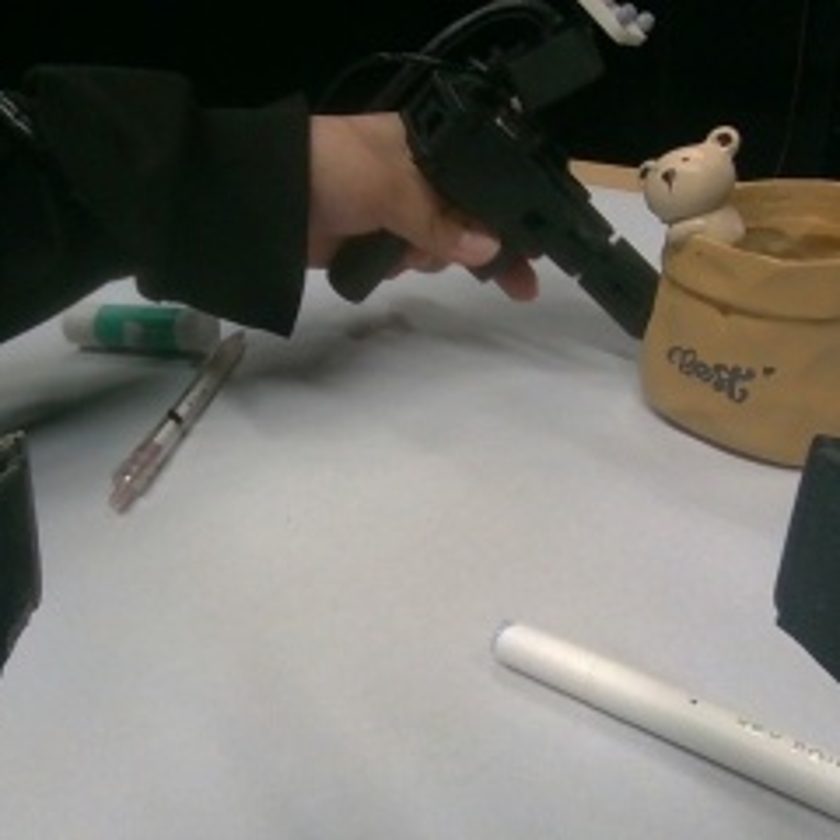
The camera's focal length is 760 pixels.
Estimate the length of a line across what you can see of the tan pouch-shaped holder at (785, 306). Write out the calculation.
True span ~ 9.8 cm
Edge pixels: (751, 453), (818, 185)
Span in pixels = sqrt((818 - 751)**2 + (453 - 185)**2) = 276 px
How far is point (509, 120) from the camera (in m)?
0.29
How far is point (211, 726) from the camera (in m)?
0.21
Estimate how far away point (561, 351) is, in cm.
35.5
